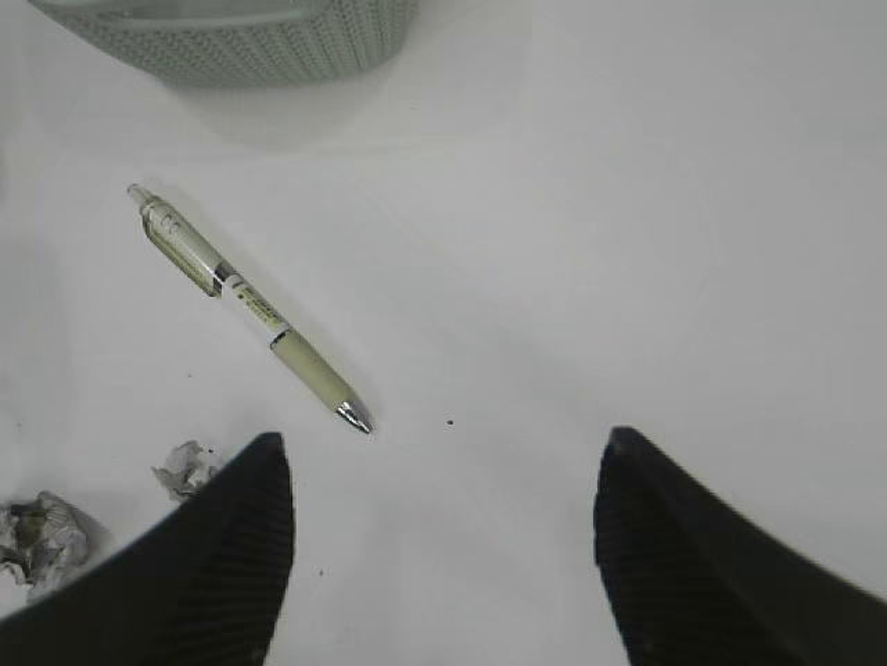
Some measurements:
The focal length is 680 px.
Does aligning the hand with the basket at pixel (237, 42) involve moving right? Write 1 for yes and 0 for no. 0
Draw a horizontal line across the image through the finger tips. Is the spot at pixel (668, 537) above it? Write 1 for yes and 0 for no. 0.
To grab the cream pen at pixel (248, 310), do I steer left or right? Left for the cream pen at pixel (248, 310).
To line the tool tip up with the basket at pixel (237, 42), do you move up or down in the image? Shift up.
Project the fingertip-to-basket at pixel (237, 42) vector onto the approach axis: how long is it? 0.161 m forward.
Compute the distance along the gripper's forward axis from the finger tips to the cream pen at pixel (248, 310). Roughly 0.160 m.
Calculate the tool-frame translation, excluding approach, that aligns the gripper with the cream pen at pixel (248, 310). Go 0.077 m left and 0.045 m down.
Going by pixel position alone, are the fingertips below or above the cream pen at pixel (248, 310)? In the camera image, the fingertips are below the cream pen at pixel (248, 310).
